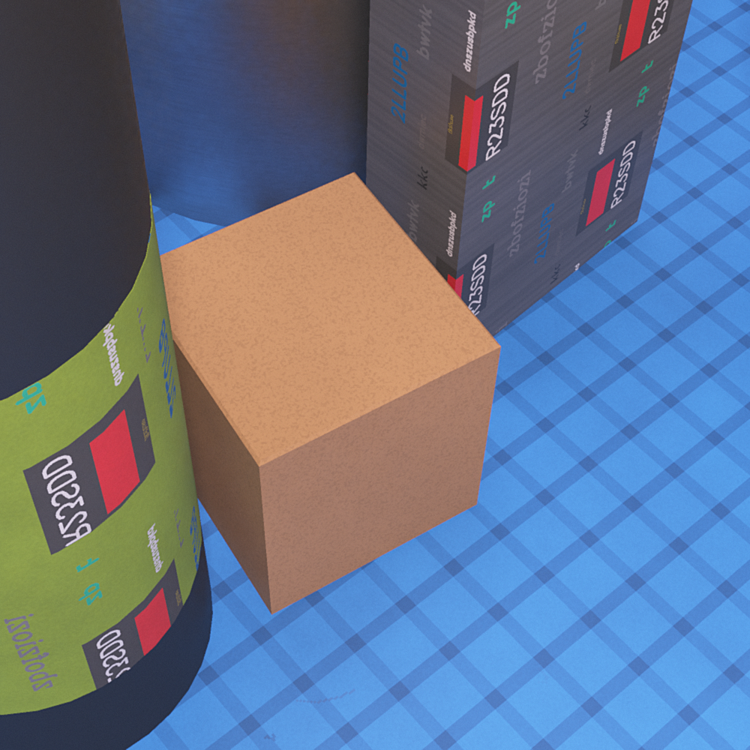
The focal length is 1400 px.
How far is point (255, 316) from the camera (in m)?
0.344
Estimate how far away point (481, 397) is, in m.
0.355
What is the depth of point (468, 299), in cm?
40.7
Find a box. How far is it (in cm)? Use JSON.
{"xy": [325, 387], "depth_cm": 33.2}
